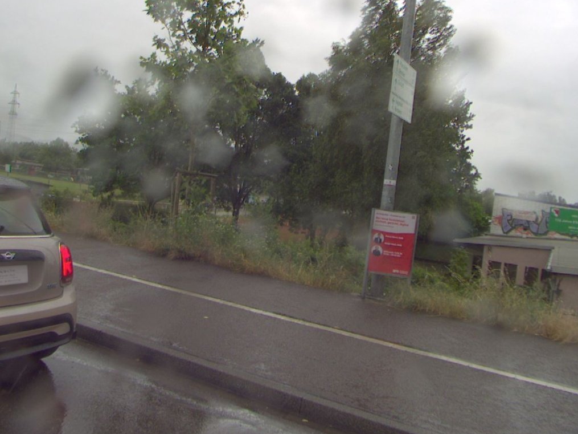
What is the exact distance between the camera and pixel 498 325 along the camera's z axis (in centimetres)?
774

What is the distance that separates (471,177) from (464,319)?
48.9 m

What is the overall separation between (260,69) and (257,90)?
0.41 metres

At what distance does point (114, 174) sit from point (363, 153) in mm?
18151

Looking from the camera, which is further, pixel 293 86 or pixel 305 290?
pixel 293 86

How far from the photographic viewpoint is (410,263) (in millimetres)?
8304

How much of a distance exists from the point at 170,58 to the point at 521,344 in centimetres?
709

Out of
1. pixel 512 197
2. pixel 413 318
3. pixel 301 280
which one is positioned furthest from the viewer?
pixel 512 197

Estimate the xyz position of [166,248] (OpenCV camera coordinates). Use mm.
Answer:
(-2100, 529, 9486)

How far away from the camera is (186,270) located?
868 cm

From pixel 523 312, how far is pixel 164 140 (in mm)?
36630

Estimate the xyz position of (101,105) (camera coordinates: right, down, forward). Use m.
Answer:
(-14.28, -8.20, 41.26)

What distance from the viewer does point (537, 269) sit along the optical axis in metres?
36.5

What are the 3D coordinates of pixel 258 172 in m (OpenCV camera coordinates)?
(-2.20, -3.00, 39.10)

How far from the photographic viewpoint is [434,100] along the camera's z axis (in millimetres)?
33978

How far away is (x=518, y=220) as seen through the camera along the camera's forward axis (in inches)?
2114

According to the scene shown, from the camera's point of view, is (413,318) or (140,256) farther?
(140,256)

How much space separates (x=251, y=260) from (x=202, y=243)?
0.92 m

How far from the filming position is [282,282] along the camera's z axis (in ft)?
28.6

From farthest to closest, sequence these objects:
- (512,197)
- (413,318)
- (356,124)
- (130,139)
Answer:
(512,197) > (130,139) > (356,124) > (413,318)

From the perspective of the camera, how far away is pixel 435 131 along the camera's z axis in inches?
1430

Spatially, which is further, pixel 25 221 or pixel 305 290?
pixel 305 290

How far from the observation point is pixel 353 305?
7.76 m
